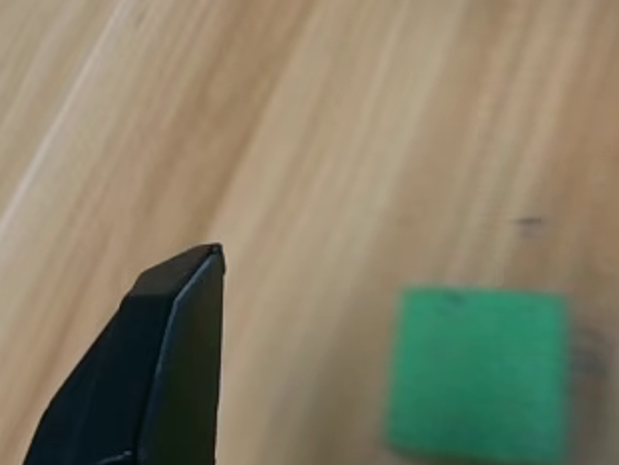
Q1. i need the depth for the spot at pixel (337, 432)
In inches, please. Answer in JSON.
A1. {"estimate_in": 9.1}

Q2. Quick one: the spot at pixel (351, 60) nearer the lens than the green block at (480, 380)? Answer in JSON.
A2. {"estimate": false}

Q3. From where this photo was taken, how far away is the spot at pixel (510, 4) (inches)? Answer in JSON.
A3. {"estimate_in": 10.8}

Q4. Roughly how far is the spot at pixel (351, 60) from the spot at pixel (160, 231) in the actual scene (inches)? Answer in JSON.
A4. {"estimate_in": 3.6}

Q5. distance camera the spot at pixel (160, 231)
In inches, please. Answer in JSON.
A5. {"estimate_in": 11.0}

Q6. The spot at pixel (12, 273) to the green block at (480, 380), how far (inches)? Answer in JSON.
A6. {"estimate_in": 6.8}

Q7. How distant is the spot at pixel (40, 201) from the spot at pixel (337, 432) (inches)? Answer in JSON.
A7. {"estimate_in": 5.9}

